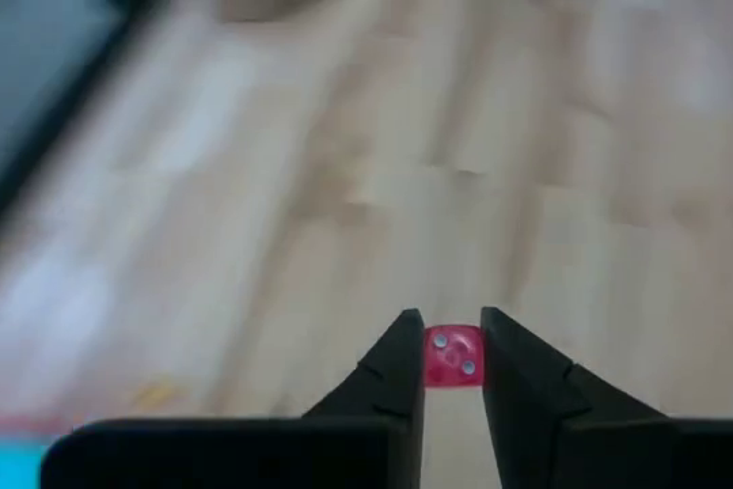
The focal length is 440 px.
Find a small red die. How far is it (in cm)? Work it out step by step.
Position in the image: (452, 356)
Endpoints: (454, 325), (454, 387)
Size in the image = 387 - 325 = 62 px
Actual size ~ 1.4 cm
Depth = focal length * actual size / size in the image = 440 * 1.4 / 62 = 9.9 cm
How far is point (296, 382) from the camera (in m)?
0.28
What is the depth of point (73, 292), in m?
0.32
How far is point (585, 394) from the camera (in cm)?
6.5
